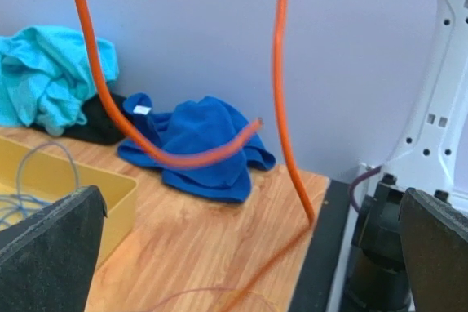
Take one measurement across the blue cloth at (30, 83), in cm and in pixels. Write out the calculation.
Physical size ≈ 14.8 cm
Edge pixels: (30, 27), (30, 125)
Size in pixels = 125 - 27 = 98 px
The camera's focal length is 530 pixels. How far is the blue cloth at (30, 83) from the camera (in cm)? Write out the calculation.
Depth = focal length × physical size / size in pixels = 530 × 14.8 / 98 = 80.0 cm
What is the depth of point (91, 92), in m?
0.805
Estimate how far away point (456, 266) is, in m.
0.108
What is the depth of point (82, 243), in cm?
13.2
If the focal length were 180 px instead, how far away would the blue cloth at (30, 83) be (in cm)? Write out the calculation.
Depth = focal length × physical size / size in pixels = 180 × 14.8 / 98 = 27.2 cm
